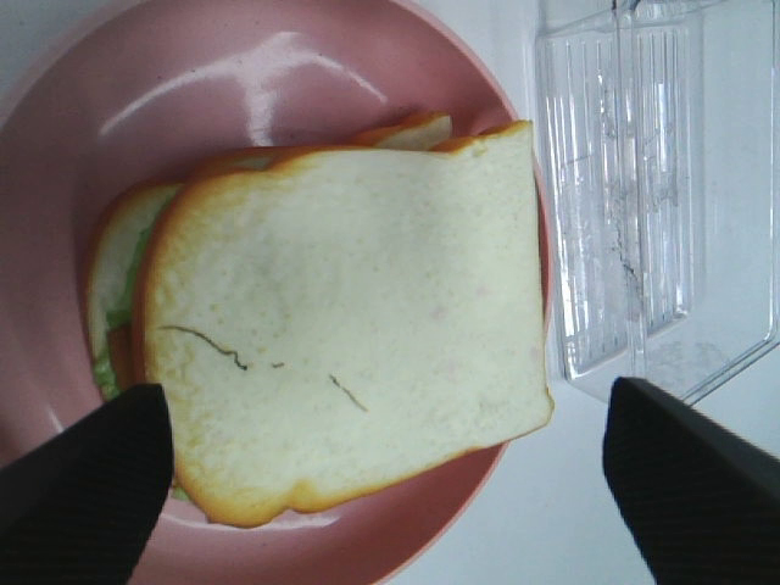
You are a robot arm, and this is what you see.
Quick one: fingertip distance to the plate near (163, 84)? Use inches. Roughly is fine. I'd put it at 5 inches.
